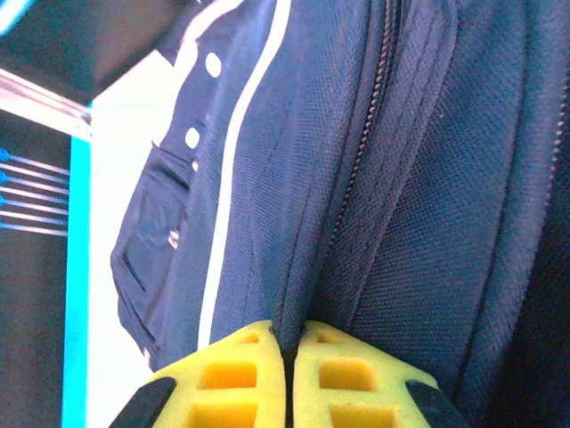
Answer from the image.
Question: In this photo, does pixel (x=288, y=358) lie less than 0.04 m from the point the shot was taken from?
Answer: no

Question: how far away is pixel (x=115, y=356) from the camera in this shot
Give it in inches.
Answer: around 16.4 in

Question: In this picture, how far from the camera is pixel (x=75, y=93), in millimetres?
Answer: around 586 mm

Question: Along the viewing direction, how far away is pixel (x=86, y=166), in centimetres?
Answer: around 55.8 cm

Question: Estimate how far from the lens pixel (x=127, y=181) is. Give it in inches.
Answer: around 18.8 in

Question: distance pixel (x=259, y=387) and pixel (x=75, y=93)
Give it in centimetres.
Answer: around 67.6 cm

